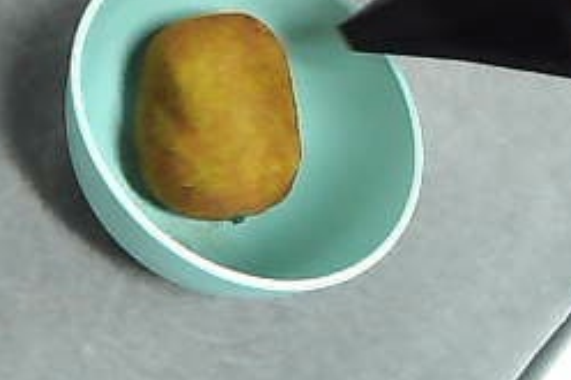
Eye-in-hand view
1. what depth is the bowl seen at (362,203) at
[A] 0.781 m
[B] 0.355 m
B
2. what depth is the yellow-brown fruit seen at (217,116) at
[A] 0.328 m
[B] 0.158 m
A
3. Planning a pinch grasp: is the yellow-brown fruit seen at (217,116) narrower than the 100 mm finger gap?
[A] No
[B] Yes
B
